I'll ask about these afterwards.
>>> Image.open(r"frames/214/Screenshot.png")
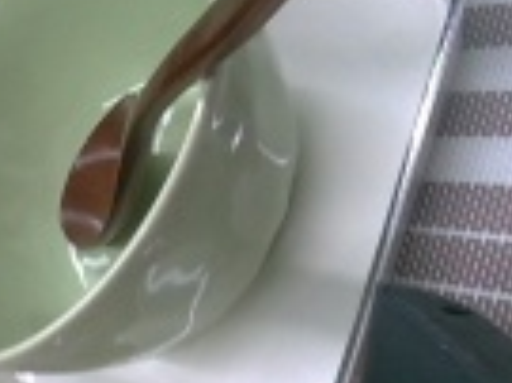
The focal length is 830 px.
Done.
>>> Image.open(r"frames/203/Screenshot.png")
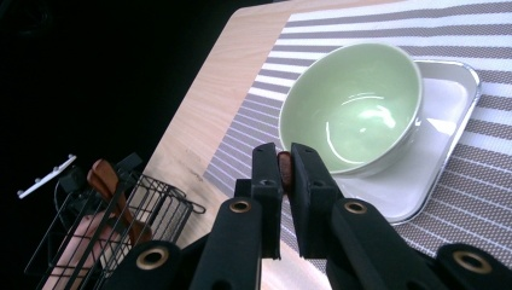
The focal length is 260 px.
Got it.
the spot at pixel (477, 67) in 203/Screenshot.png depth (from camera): 22.5 cm
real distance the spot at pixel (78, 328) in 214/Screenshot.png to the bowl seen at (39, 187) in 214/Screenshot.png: 10.0 cm
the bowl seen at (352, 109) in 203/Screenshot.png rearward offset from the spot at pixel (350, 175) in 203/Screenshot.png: 6.7 cm
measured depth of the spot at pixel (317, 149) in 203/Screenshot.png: 26.9 cm
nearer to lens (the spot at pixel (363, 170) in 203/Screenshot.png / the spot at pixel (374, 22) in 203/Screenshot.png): The spot at pixel (363, 170) in 203/Screenshot.png
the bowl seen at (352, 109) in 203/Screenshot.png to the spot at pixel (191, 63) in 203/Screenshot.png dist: 101.9 cm
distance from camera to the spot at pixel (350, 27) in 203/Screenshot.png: 33.7 cm
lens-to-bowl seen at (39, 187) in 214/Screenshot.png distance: 25.6 cm
